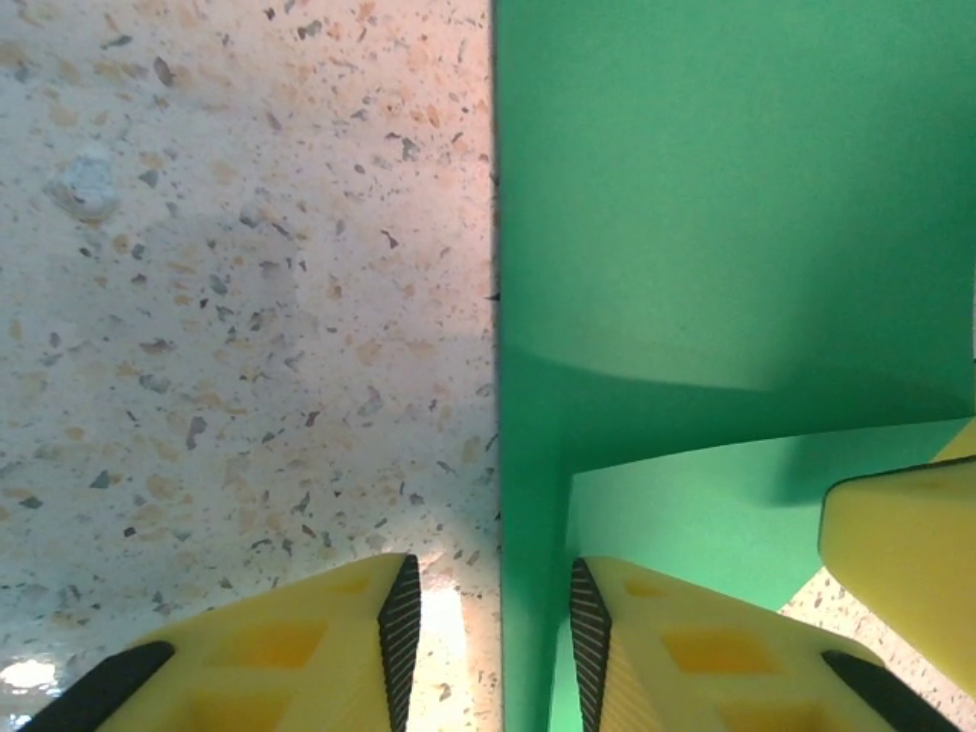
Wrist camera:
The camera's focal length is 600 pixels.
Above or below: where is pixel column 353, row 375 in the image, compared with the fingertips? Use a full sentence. In the image, pixel column 353, row 375 is above the fingertips.
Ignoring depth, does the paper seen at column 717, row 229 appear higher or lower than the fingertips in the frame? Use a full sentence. The paper seen at column 717, row 229 is higher in the frame.
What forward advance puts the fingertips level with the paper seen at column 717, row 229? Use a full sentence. The paper seen at column 717, row 229 lies ahead of the gripper tips, along the gripper axis, by 0.057 meters.
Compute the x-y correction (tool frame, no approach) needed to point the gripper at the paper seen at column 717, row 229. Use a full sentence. In the wrist camera view, aligning the jaws with the paper seen at column 717, row 229 takes a move of 0.046 meters to the right and 0.042 meters up.
